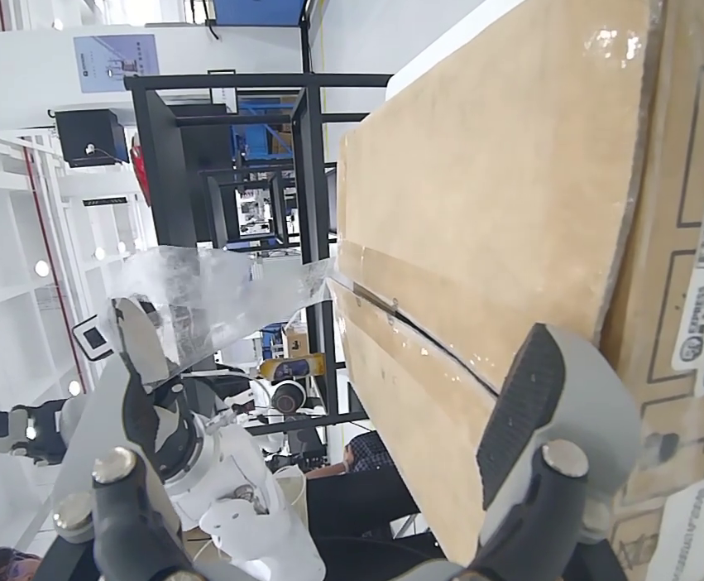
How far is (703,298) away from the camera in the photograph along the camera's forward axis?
0.097 metres

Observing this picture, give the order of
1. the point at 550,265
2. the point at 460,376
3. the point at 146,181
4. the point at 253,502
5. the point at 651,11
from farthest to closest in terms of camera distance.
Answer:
1. the point at 146,181
2. the point at 253,502
3. the point at 460,376
4. the point at 550,265
5. the point at 651,11

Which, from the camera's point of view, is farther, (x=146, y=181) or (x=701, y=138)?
(x=146, y=181)

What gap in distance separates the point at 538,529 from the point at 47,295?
5770mm

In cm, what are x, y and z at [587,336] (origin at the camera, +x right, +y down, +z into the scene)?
(6.1, 1.3, 10.3)

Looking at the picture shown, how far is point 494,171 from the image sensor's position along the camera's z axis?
136 mm

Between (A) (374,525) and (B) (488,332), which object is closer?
(B) (488,332)

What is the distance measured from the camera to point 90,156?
11.229 feet

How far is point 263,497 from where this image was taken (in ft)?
1.340

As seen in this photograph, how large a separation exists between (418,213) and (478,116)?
0.058 meters

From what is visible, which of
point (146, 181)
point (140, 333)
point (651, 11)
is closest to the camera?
point (651, 11)

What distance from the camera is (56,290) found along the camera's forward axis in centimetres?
464.8

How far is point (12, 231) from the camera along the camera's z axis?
4.244m

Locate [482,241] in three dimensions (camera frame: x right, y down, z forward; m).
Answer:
(0.046, -0.016, 0.144)

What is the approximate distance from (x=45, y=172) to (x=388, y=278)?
5517 mm

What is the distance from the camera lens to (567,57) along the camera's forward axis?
0.337 ft

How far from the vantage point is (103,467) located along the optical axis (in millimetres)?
73

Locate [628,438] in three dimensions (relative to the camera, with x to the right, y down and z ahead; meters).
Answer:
(0.054, 0.029, 0.076)

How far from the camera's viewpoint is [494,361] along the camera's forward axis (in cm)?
14.0

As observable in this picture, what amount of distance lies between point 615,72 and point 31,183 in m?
5.884

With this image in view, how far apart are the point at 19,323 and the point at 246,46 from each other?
12.070ft

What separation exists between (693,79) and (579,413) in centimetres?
7.5

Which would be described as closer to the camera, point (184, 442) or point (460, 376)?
point (460, 376)
